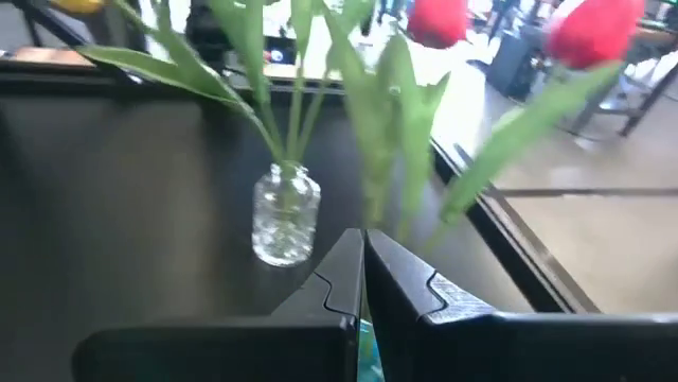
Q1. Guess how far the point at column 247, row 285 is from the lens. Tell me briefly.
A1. Around 34 centimetres.

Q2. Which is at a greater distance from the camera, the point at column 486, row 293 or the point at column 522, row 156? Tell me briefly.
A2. Probably the point at column 522, row 156.

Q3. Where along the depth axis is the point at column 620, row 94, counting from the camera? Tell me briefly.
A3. 275 centimetres.

